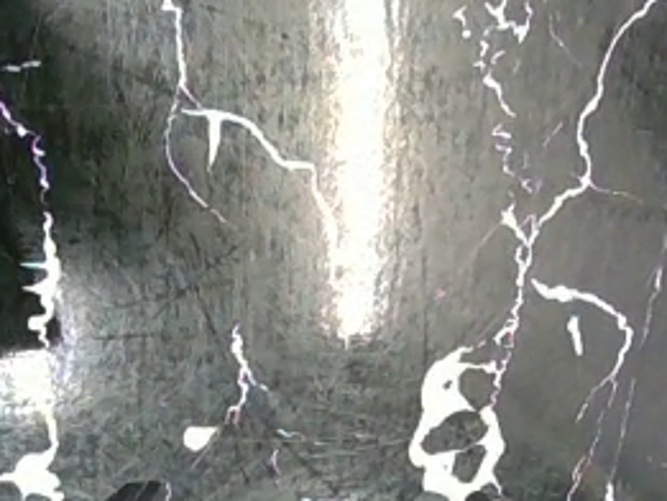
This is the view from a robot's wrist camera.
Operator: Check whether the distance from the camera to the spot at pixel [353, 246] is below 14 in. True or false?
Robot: True.
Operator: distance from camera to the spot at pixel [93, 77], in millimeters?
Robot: 154 mm.
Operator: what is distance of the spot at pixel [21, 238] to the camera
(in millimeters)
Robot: 157 mm.
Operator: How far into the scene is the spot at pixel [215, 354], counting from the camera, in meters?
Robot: 0.182 m.
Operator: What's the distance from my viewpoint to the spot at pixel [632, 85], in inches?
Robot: 8.1 in.
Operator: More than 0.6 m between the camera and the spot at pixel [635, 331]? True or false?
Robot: False.
